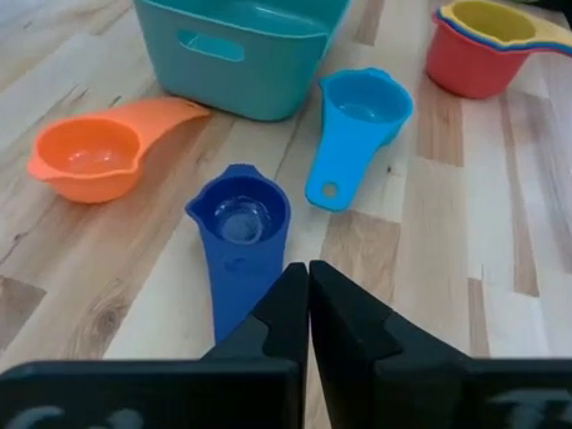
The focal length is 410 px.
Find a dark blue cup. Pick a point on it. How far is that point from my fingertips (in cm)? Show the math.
Where the fingertips would meet: at (307, 280), depth ≈ 11.0 cm
Dark blue cup: at (238, 210), depth ≈ 24.7 cm
Forward = object depth − fingertip depth = 24.7 − 11.0 = 13.7 cm
Right of the fingertips ≈ -2.9 cm
Down from the fingertips ≈ -1.8 cm
Distance = √(forward² + right² + down²) = √(13.7² + (-2.9)² + (-1.8)²) = 14.1 cm
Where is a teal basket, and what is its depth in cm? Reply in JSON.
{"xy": [236, 30], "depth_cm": 24.8}
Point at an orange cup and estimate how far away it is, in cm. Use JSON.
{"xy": [92, 147], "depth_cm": 25.8}
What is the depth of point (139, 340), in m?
0.200
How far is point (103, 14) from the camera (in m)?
0.396
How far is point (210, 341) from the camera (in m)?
0.203
